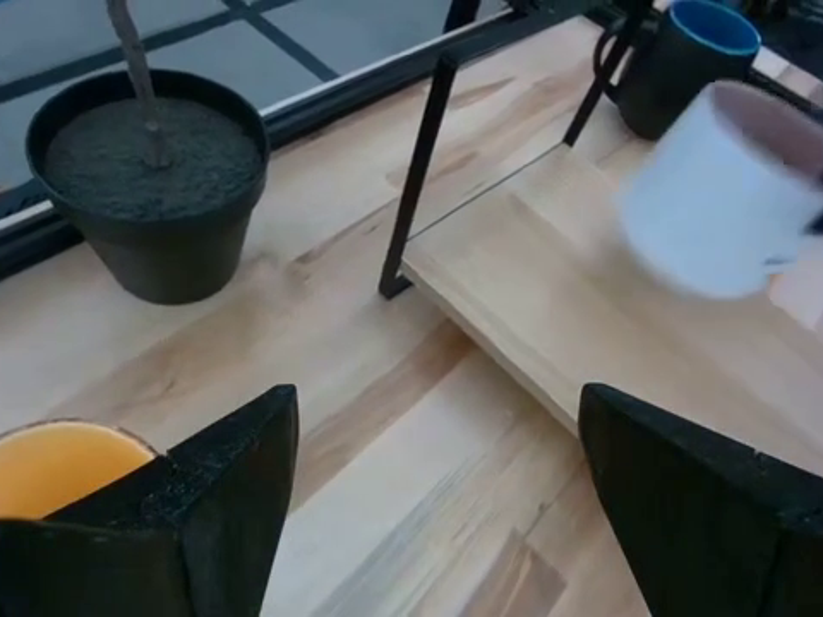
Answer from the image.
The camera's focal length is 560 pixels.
- lateral move to align with the white mug near [722, 197] (centimetres; count left as positive): -15.5
- range to the orange mug near [55, 460] from gripper tips (centimetres): 17.7
